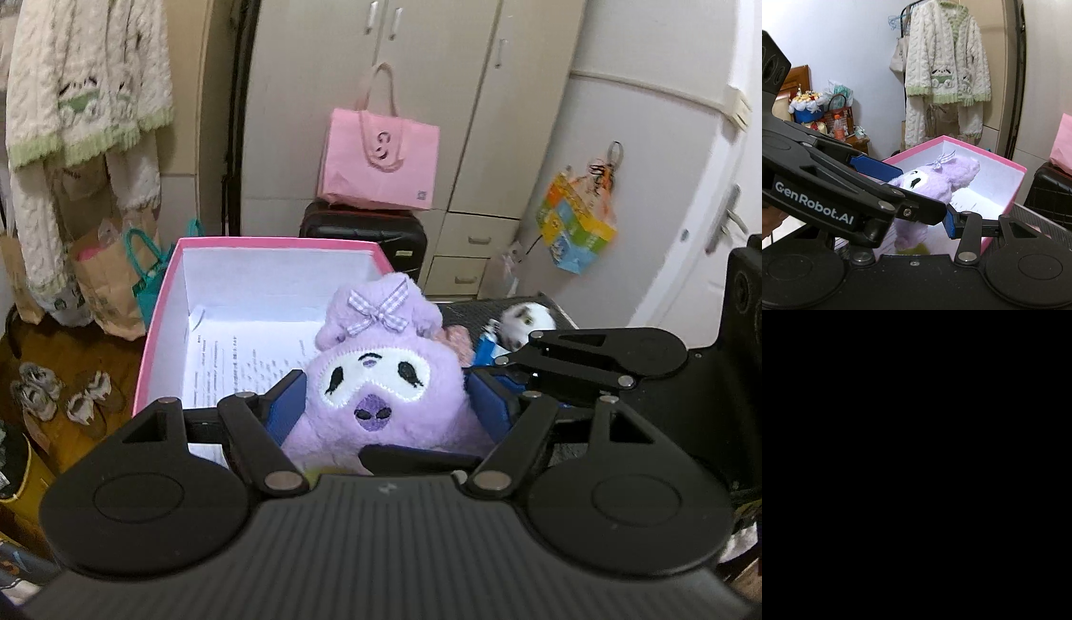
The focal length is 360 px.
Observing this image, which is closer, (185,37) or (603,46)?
(185,37)

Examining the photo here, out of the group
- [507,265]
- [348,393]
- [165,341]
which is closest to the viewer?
[348,393]

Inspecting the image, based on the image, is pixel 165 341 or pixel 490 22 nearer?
pixel 165 341

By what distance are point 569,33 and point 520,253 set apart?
35.35 inches

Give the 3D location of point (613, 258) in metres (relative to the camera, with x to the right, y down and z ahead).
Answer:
(0.665, -0.110, 0.881)

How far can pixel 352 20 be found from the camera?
2.487ft

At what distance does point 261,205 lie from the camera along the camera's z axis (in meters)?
1.036

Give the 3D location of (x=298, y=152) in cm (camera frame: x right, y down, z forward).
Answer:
(-25.6, -42.0, 96.3)

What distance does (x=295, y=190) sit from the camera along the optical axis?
3.406ft

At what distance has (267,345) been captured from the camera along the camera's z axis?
14.22 inches

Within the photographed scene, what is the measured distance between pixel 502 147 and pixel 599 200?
39.7 cm

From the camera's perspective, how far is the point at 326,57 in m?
0.809

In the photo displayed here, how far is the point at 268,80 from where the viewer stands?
2.657ft

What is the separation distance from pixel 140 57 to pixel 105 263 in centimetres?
57.8

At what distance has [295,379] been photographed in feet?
0.443

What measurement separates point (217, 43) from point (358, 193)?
712 mm

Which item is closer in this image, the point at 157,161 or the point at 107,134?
the point at 107,134

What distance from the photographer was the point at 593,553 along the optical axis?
0.037 m

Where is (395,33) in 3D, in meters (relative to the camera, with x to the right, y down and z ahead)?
(0.027, -0.741, 0.807)

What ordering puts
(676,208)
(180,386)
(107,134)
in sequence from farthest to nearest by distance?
(676,208), (107,134), (180,386)

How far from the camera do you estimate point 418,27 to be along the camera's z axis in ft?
2.647

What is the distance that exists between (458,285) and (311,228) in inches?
29.54

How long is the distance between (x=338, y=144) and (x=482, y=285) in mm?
871
